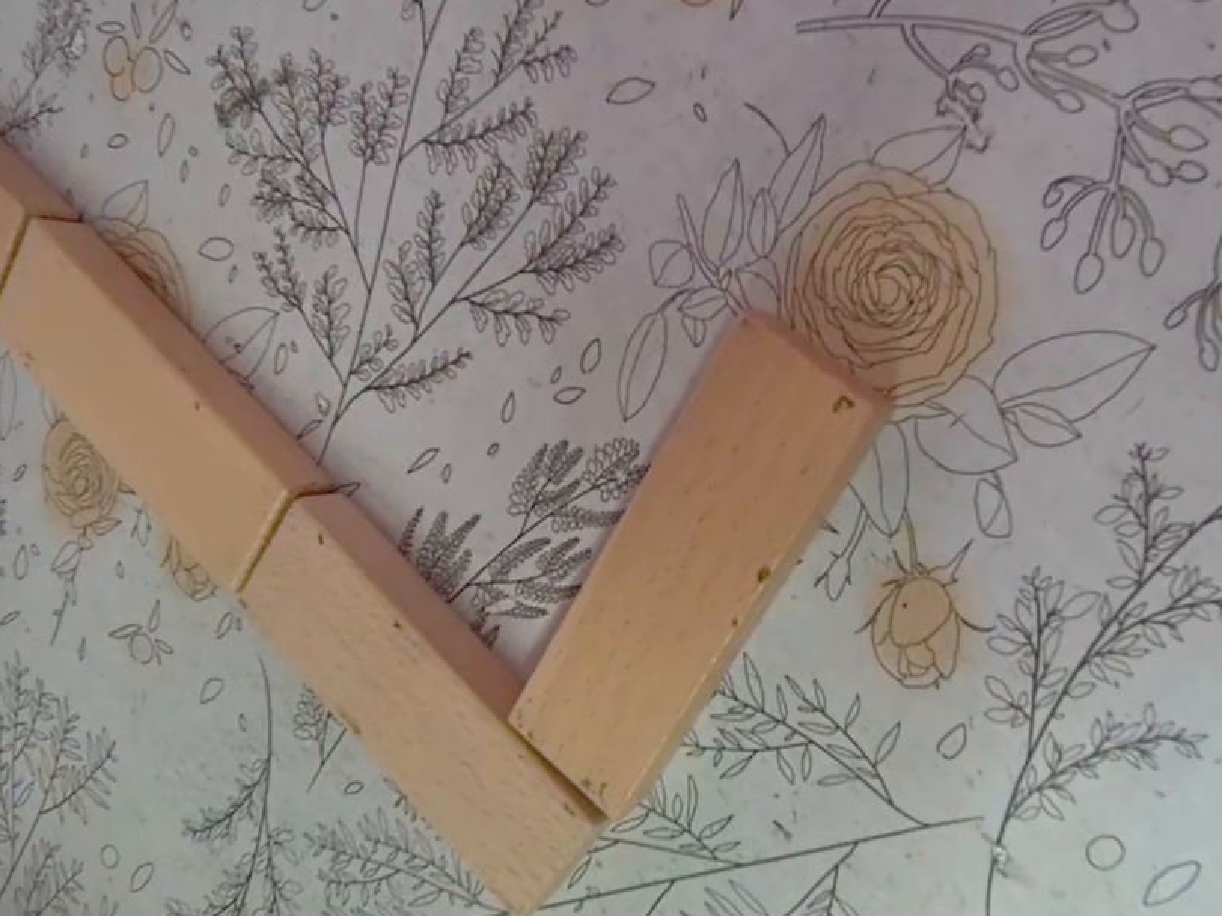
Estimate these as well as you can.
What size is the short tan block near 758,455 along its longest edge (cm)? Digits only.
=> 9.0
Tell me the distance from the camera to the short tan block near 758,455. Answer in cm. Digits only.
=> 17.6
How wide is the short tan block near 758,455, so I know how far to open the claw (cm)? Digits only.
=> 3.1
